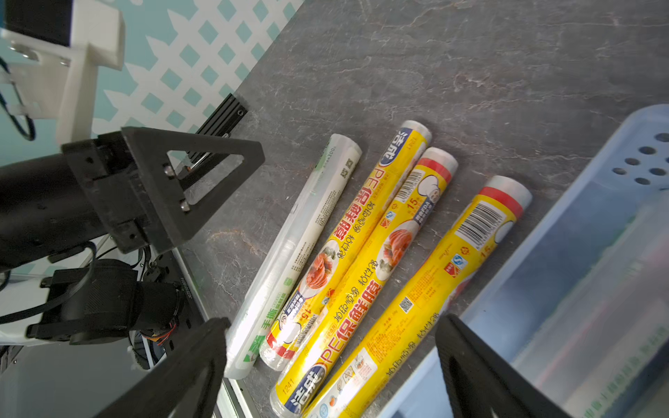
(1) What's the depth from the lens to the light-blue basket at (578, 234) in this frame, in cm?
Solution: 21.4
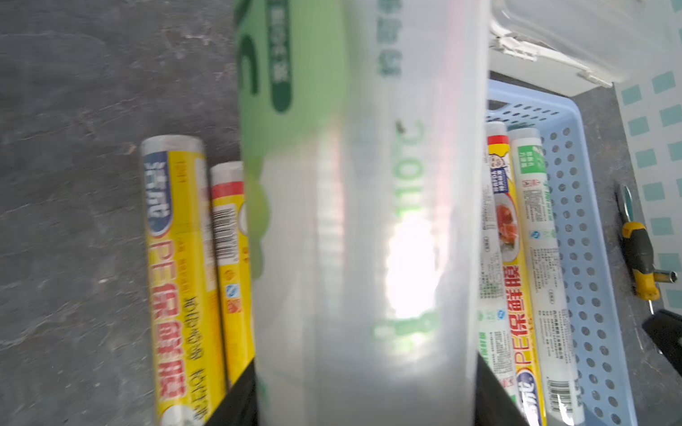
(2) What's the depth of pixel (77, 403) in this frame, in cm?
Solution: 21.9
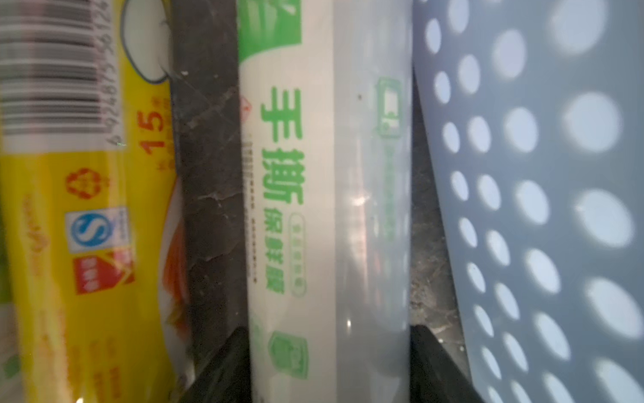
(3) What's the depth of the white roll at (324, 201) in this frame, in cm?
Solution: 6.1
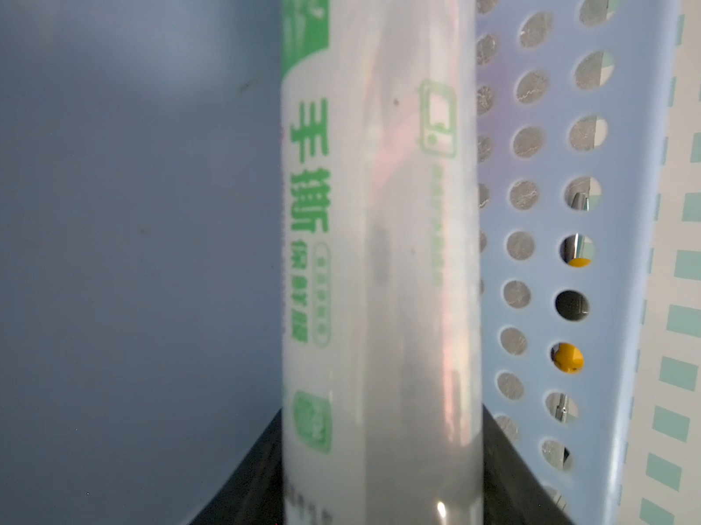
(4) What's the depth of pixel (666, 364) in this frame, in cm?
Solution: 31.3
